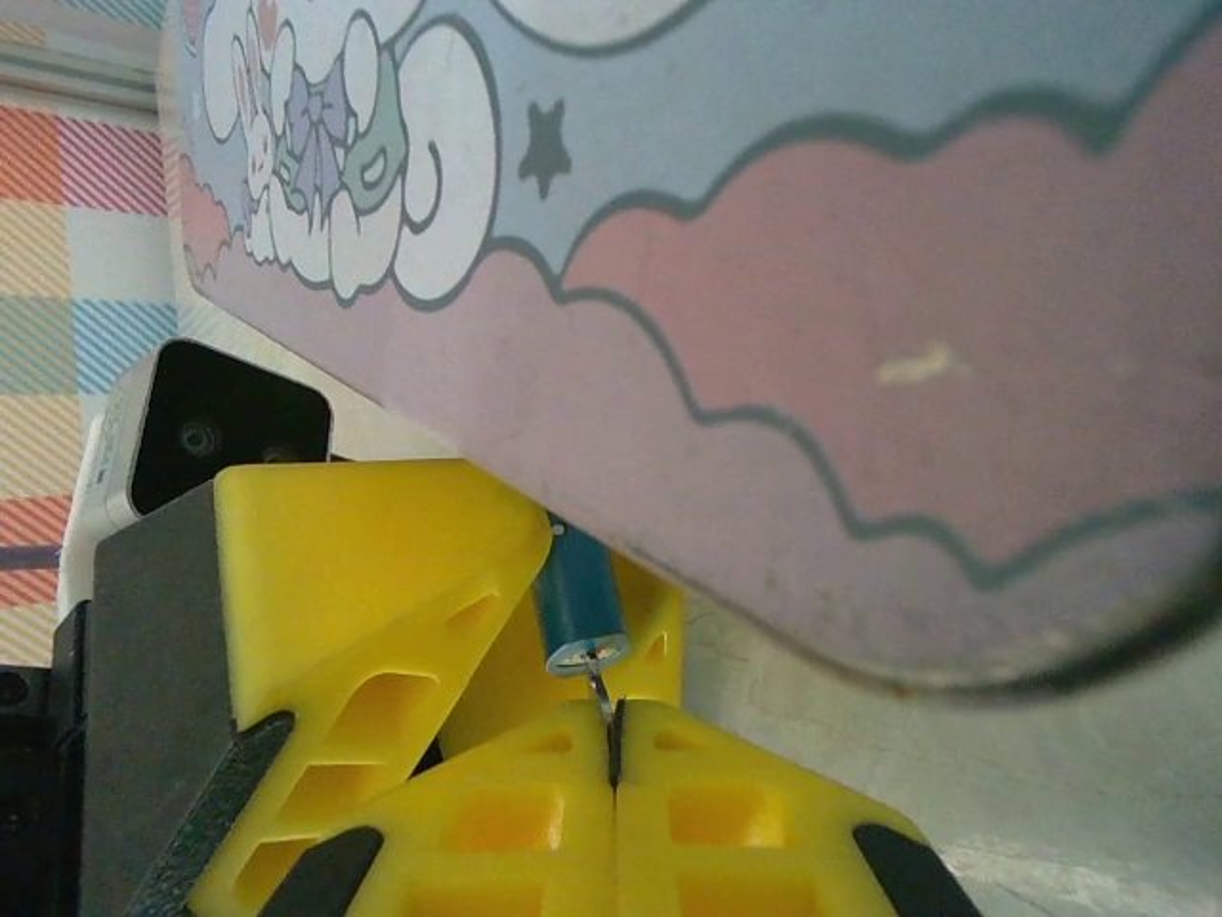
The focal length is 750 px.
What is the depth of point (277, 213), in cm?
10.1
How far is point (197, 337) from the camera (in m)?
0.578
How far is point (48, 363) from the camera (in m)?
0.642
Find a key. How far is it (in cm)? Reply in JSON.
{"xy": [602, 700], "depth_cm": 9.1}
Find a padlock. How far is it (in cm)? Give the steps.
Location: (575, 608)
Endpoints: (537, 601), (616, 589)
Apparent size = √((616 - 537)² + (601 - 589)²) = 80 px
Real size ≈ 1.0 cm
Distance from the camera = focal length × real size / apparent size = 750 × 1.0 / 80 = 9.4 cm
